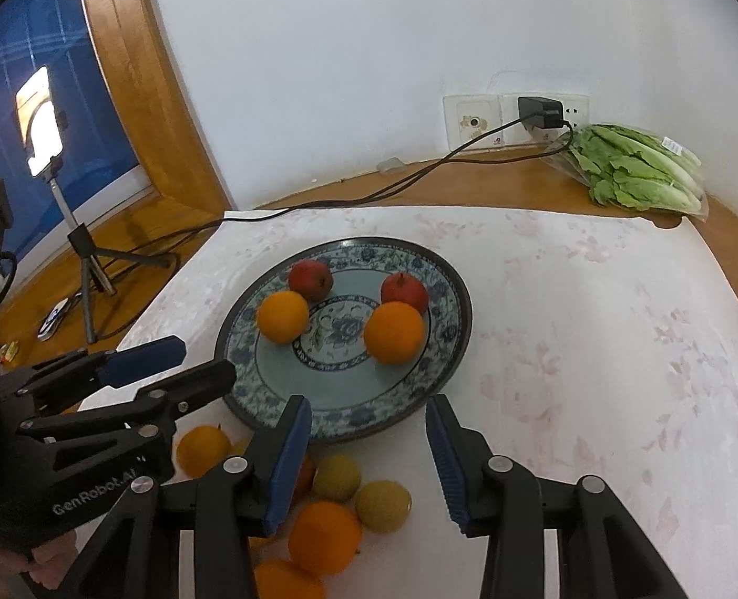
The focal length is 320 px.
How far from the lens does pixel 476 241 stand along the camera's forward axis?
0.27 m

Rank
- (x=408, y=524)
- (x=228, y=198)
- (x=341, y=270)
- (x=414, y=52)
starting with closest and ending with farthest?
(x=408, y=524), (x=341, y=270), (x=414, y=52), (x=228, y=198)

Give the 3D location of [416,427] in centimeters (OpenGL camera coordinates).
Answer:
(2.5, -6.8, -16.2)

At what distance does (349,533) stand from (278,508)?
0.06m

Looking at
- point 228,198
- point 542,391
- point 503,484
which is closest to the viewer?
point 503,484

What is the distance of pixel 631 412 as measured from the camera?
13.0cm

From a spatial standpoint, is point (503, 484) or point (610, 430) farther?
point (610, 430)

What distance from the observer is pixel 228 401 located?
17.5cm

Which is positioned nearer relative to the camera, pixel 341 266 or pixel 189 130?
pixel 341 266

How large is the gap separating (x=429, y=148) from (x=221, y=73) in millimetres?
310

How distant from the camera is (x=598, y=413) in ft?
0.45

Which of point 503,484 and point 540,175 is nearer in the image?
point 503,484

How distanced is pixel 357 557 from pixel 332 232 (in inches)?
11.55

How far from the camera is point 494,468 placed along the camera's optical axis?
0.230 feet

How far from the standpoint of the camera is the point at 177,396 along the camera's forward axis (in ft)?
0.38

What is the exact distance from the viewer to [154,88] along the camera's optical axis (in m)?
0.28

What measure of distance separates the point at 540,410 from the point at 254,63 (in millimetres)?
465

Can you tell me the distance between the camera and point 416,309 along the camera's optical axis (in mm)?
195

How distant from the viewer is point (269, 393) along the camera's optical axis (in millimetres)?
189

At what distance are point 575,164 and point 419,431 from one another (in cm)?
35.1

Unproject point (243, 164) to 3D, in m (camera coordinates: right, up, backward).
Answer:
(-0.175, 0.192, -0.404)

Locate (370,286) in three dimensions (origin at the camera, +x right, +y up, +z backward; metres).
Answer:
(0.001, 0.010, -0.244)

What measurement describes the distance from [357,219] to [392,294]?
0.569 ft
